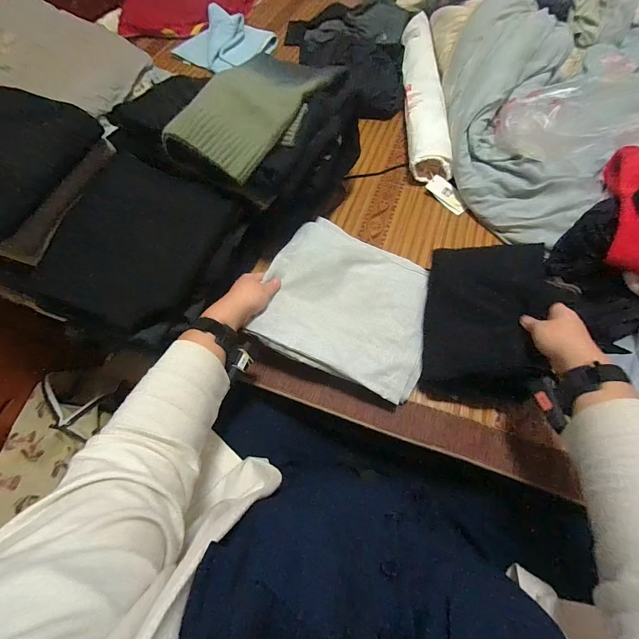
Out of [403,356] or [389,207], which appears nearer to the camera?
[403,356]

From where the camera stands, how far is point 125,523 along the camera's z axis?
0.777 feet

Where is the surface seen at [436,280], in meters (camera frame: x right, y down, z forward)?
(0.217, -0.073, 0.568)

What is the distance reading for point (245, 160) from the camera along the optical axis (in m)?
0.50

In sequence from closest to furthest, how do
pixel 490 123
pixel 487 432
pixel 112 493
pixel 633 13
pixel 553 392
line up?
pixel 112 493 < pixel 553 392 < pixel 487 432 < pixel 490 123 < pixel 633 13

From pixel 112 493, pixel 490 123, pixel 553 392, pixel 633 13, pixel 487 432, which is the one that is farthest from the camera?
pixel 633 13

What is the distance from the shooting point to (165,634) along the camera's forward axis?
168mm

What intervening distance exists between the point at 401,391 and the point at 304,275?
0.891 feet

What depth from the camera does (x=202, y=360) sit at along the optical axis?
0.39 meters

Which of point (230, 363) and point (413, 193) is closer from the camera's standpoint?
point (230, 363)

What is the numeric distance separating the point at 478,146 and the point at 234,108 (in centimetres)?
54.6

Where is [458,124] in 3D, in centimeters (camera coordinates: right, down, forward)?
(33.6, -47.2, 73.8)

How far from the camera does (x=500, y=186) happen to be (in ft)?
2.20

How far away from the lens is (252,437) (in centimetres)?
49.3

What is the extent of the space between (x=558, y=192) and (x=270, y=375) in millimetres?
686

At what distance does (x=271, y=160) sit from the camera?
516 millimetres

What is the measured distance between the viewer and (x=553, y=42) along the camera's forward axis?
0.77 m

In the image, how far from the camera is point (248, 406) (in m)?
0.51

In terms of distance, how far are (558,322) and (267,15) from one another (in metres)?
1.46

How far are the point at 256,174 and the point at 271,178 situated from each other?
0.101 ft

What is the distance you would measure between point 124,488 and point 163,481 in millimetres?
49

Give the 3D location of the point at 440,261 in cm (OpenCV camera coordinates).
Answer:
(22.3, -10.6, 56.0)

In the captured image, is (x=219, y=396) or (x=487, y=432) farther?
(x=487, y=432)
